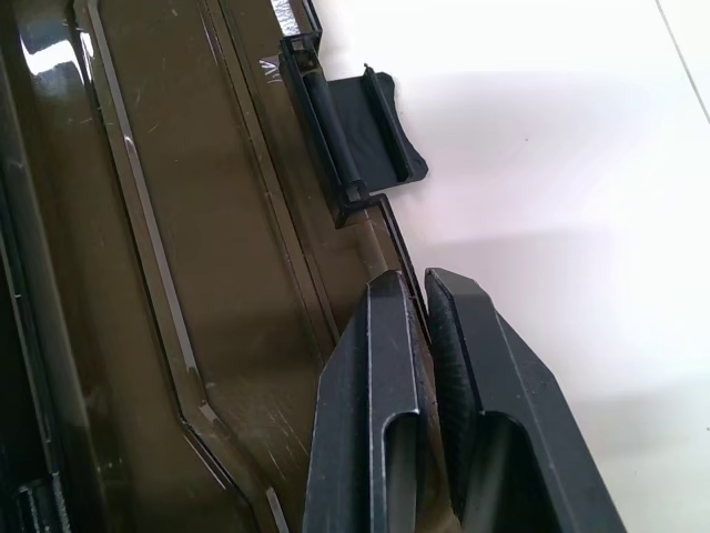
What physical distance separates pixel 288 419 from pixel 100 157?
71mm

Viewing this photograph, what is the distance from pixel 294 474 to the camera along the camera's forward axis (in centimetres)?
8.2

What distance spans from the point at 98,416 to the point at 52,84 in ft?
0.244

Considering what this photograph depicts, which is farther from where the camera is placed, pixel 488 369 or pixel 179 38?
pixel 179 38

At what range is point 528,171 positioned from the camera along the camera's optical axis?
0.411ft

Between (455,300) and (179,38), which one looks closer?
(455,300)

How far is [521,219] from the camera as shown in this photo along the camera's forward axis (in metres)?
0.121

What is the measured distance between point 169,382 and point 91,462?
0.73 inches

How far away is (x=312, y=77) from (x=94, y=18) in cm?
5.6

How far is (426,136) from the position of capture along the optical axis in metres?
0.123

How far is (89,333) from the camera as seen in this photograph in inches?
3.38

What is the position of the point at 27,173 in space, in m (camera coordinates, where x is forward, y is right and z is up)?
(0.091, -0.068, 0.019)

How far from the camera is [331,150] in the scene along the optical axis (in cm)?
9.5

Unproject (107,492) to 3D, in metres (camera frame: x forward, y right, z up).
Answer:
(0.078, -0.044, -0.041)

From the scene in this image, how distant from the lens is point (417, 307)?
8.8cm

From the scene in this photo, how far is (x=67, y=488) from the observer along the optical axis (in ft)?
0.246

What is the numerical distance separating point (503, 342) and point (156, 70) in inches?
3.94

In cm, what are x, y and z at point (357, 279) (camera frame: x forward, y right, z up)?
(9.8, 0.2, -0.3)

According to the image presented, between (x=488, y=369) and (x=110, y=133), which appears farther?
(x=110, y=133)

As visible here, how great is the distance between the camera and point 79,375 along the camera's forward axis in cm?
8.3
